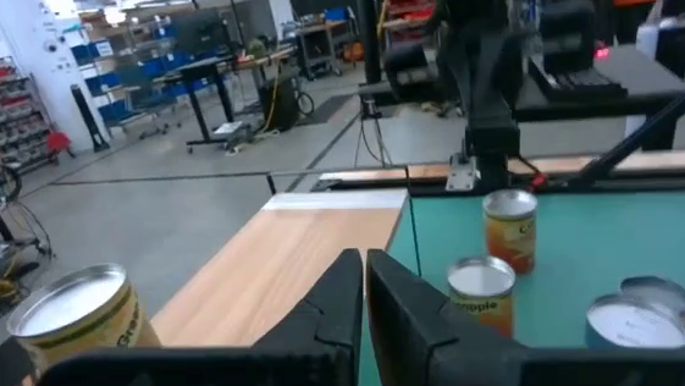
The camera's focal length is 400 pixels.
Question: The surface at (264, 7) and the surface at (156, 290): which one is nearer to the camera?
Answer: Between the surface at (264, 7) and the surface at (156, 290), the one more in the foreground is the surface at (156, 290).

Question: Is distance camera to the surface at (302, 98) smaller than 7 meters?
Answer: yep

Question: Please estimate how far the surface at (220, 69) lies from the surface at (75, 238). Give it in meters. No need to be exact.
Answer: Straight-line distance, the surface at (220, 69) to the surface at (75, 238): 2.3 meters.

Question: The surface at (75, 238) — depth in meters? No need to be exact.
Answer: The surface at (75, 238) is at a depth of 3.0 meters.

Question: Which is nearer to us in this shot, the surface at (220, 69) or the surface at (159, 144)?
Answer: The surface at (220, 69) and the surface at (159, 144) differ in depth, and the closer of them is the surface at (220, 69).

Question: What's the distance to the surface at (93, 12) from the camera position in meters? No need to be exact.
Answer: The camera sees the surface at (93, 12) at a depth of 5.0 meters.

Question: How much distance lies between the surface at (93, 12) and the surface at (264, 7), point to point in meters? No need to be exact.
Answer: Straight-line distance, the surface at (93, 12) to the surface at (264, 7): 2.2 meters.

